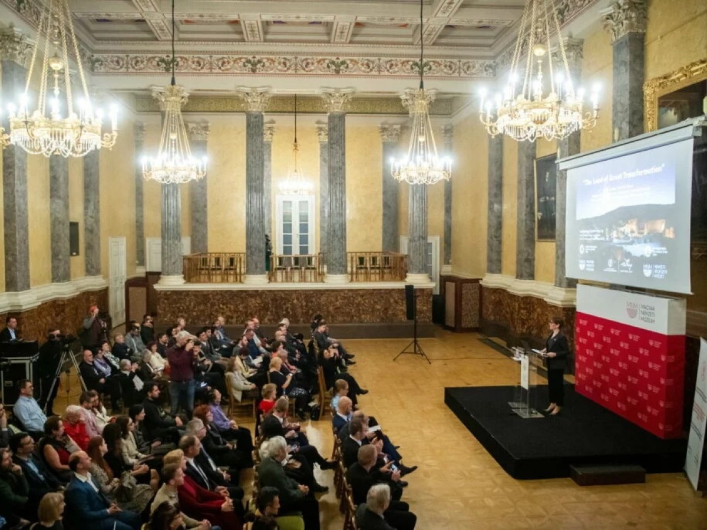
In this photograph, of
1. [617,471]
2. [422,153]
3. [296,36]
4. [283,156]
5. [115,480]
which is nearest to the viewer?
[115,480]

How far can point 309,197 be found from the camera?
18.3m

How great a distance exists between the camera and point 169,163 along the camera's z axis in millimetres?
10366

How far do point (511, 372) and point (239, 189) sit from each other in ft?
35.3

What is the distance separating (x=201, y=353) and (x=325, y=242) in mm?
8897

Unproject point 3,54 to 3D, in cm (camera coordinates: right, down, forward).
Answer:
(-569, -342, 927)

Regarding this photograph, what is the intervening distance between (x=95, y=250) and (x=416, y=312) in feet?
24.9

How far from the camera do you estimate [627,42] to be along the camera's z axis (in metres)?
8.39

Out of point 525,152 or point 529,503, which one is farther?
point 525,152

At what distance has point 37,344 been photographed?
760cm

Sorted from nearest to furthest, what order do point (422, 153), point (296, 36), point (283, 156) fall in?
1. point (422, 153)
2. point (296, 36)
3. point (283, 156)

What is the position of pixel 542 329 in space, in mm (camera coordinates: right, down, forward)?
(3597, 1226, 11168)

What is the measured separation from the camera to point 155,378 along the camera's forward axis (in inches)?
314

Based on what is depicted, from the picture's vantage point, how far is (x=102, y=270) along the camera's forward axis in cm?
1446

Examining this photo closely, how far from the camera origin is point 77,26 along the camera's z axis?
11.8 metres

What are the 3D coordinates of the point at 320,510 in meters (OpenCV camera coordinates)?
(-0.31, 2.32, 5.47)

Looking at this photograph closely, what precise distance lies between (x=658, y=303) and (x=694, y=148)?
2.03m

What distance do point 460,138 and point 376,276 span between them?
205 inches

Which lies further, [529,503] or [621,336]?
[621,336]

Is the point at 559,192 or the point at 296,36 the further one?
the point at 296,36

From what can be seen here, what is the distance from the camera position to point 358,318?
1402 centimetres

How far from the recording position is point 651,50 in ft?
27.1

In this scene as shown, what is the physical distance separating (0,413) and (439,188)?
14416 mm
